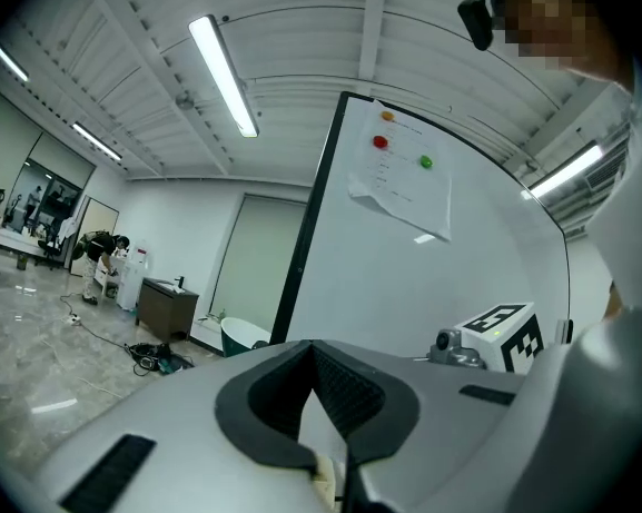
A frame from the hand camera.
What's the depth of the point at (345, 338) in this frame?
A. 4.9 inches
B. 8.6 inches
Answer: B.
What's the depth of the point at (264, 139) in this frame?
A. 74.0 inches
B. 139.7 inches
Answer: A.
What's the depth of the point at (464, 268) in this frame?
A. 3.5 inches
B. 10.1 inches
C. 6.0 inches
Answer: B.
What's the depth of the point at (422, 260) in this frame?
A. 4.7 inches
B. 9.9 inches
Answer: B.
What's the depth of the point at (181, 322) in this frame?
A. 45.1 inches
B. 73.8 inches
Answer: B.
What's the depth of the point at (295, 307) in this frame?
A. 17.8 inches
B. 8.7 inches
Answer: B.
